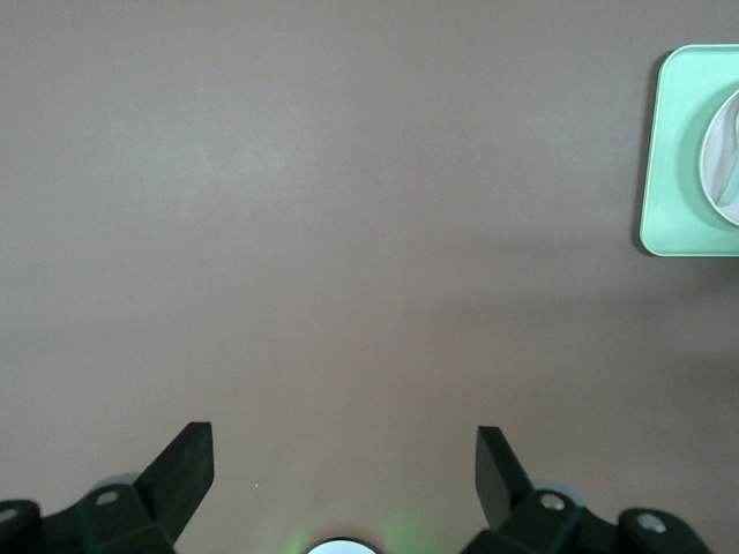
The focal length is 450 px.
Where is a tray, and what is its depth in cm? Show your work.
Pixel: (699, 75)
Endpoints: (689, 45), (689, 255)
Span in the image = 255 - 45 = 210 px
Actual span ≈ 26.7 cm
Depth = focal length * actual span / span in the image = 450 * 26.7 / 210 = 57.2 cm
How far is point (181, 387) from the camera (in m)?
0.656
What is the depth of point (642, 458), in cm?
66.6
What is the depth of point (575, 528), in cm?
9.9
